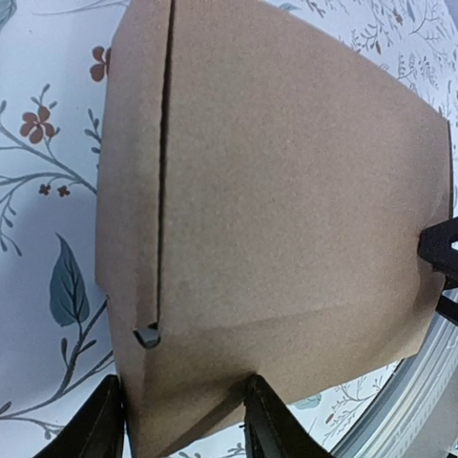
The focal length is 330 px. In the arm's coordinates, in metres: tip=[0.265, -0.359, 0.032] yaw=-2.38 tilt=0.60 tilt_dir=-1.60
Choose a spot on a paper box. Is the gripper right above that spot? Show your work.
Paper box: at (276, 174)
Going straight down, the gripper lands at: (184, 392)
Gap right in the image ≈ 0.016 m
Gap up in the image ≈ 0.066 m
Image right, in the arm's axes = (cos(yaw), sin(yaw)) = (cos(-2.38), sin(-2.38)) = (-0.724, -0.690)
Image up, in the arm's axes = (-sin(yaw), cos(yaw)) = (0.690, -0.724)
Move = gap right × image right + gap up × image up = 0.016 × (-0.724, -0.690) + 0.066 × (0.690, -0.724) = (0.034, -0.059) m
Goal = tip + move = (0.265, -0.359) + (0.034, -0.059) = (0.299, -0.418) m
Distance to move = √(0.034² + (-0.059)²) = 0.068 m
Lined up (within 0.02 m)? 0.068 ≥ 0.02, so no
